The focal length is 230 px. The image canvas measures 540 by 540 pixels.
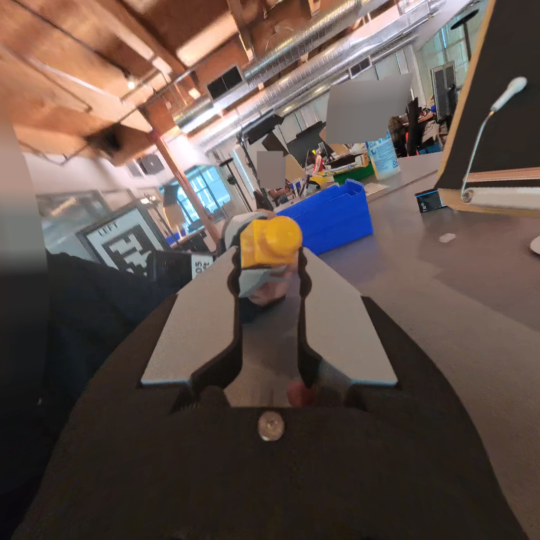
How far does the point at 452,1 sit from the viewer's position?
4.68m

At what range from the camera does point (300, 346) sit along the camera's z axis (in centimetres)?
7.6

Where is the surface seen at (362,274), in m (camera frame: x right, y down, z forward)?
(0.145, 0.007, 0.358)

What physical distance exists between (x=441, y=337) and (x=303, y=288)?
6.88 inches

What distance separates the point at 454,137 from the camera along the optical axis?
248 millimetres

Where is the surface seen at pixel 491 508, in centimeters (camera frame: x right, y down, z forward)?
(4.1, 4.4, 4.2)

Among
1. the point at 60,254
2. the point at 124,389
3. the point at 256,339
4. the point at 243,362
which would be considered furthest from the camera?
the point at 60,254

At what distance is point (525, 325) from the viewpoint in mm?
178

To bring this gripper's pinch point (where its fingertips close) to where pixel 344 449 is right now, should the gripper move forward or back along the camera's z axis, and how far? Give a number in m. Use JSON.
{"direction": "back", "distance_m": 0.106}

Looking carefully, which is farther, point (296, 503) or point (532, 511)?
point (532, 511)

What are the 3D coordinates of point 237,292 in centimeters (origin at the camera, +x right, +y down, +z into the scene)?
(-1.6, 1.1, 11.3)

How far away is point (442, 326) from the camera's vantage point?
212 millimetres

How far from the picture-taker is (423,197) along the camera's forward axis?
436mm

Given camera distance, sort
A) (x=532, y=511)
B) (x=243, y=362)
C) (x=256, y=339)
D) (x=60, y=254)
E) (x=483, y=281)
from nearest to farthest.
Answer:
(x=532, y=511) → (x=483, y=281) → (x=243, y=362) → (x=256, y=339) → (x=60, y=254)

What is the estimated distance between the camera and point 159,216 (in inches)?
86.75

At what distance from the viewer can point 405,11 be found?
4751mm

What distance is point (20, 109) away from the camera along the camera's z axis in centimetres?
307.7

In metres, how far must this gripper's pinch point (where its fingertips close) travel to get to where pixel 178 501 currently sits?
0.13

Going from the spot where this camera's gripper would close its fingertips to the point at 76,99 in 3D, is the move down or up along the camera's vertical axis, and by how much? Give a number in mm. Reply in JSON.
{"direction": "up", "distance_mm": 2368}

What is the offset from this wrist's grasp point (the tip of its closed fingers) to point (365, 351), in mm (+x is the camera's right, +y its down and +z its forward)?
(30, 40, -82)

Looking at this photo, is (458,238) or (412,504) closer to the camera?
(412,504)

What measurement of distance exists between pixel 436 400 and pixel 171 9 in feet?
15.48

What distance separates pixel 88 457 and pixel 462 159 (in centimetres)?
34.0

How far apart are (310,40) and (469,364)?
5308mm

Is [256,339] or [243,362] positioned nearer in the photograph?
[243,362]

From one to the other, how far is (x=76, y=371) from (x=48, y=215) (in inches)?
191.06

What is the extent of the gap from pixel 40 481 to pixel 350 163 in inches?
49.53
